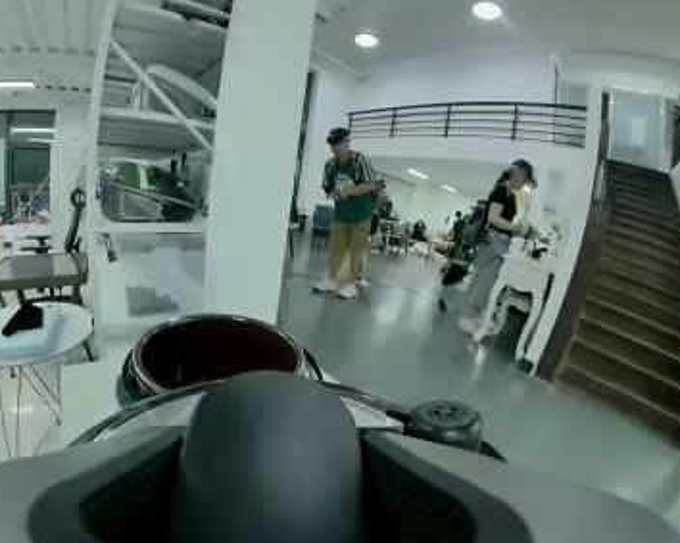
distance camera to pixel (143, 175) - 0.94 meters
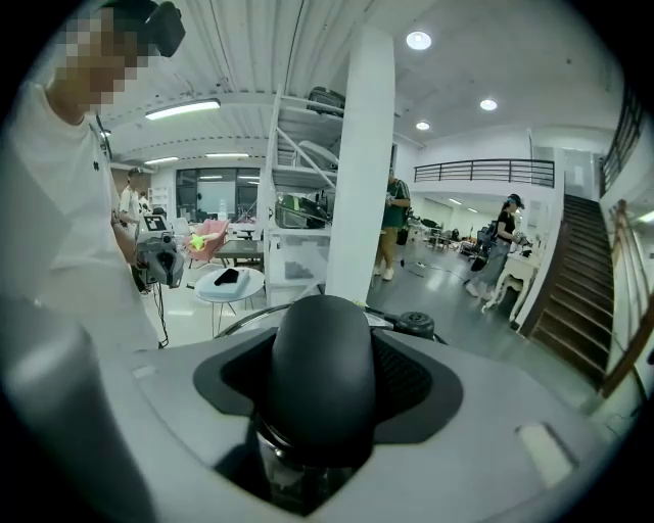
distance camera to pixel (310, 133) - 1.15 meters
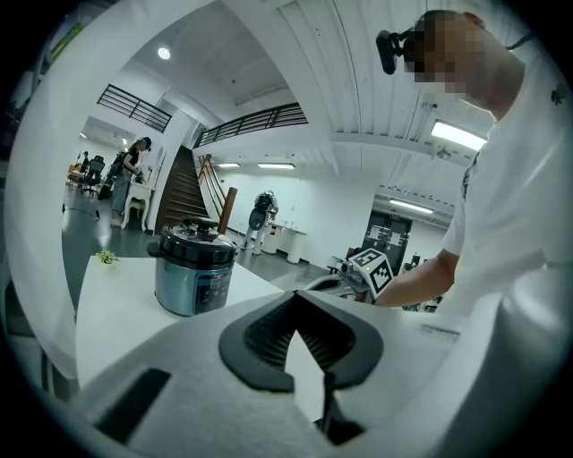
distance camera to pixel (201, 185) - 3.70 meters
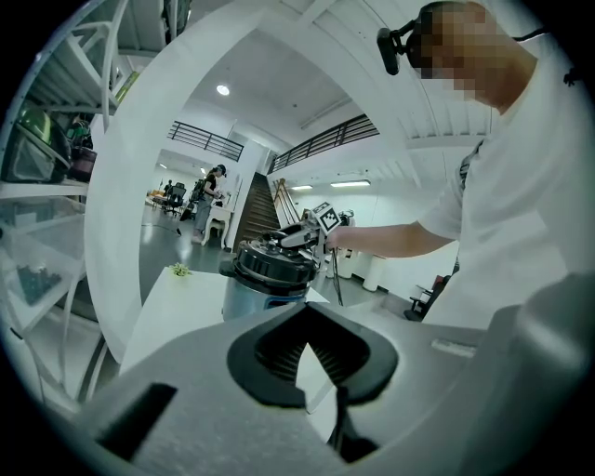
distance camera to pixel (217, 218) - 2.38 meters
